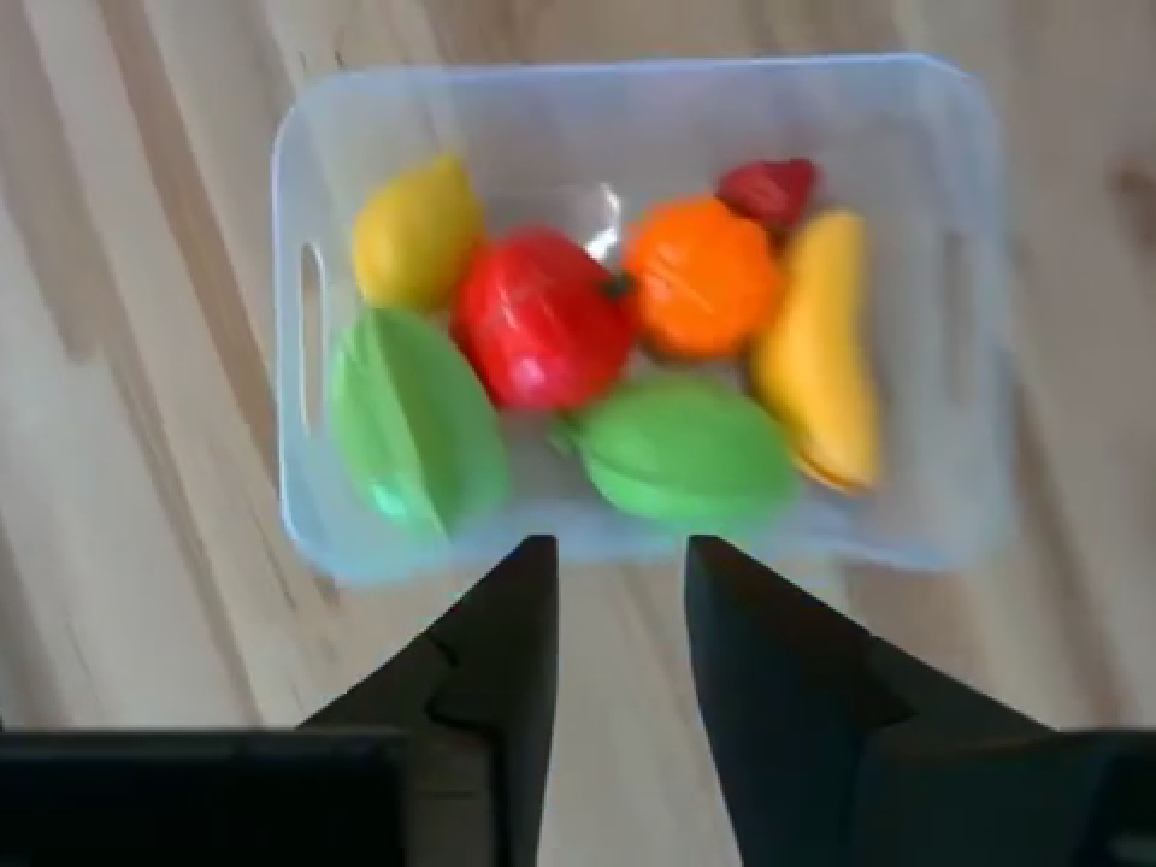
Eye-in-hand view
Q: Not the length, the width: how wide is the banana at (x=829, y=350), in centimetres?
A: Roughly 3.7 centimetres.
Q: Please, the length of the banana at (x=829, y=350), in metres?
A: About 0.082 metres, I think.
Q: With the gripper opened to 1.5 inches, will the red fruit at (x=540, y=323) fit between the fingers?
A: nope
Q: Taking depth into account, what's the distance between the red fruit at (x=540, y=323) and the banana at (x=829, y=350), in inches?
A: Straight line: 3.6 inches.
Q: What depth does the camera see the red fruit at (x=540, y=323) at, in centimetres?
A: It's 23.5 centimetres away.
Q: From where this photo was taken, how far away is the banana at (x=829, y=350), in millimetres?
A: 247 millimetres from the camera.
